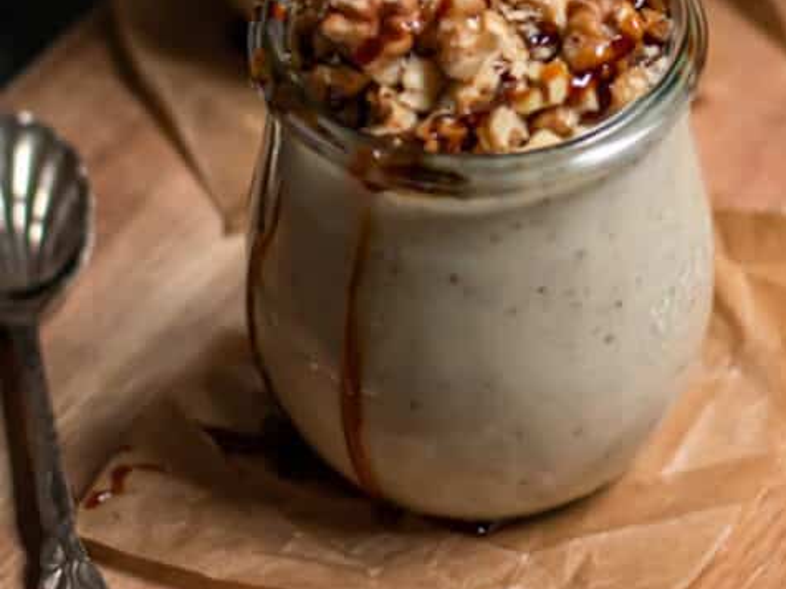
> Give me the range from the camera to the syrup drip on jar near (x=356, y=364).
54.0cm.
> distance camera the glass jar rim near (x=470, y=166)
51.6cm.
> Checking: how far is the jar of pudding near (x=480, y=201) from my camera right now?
52.1cm.
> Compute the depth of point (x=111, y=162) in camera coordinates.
64.1cm.
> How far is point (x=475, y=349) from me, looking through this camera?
53.4cm.
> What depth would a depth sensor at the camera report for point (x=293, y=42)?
53.7cm.
